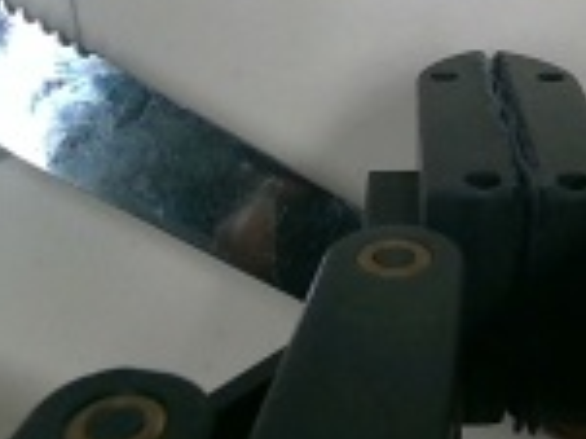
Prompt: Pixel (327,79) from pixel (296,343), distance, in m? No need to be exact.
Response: 0.05

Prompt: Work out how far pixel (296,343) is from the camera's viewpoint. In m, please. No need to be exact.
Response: 0.06

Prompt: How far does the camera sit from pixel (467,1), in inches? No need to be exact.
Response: 4

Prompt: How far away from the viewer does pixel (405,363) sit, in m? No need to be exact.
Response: 0.06

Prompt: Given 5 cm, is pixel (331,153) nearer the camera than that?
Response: No.

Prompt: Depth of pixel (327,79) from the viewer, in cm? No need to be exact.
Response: 11

